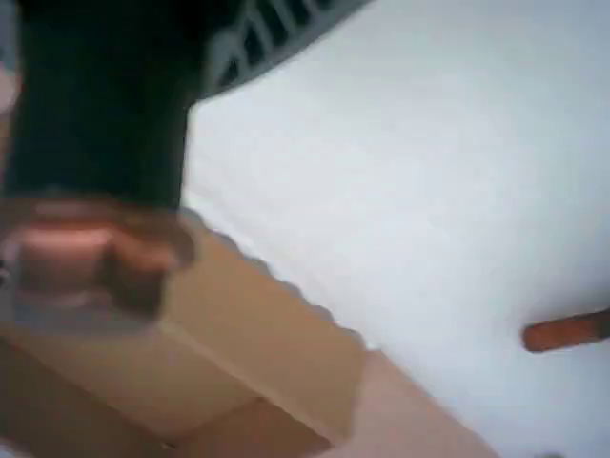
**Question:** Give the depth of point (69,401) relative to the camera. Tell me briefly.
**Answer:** Looks like 0.243 m.

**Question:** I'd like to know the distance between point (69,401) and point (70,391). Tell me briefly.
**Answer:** About 0.006 m, straight-line.

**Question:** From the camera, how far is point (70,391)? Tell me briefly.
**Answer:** 0.247 m, roughly.

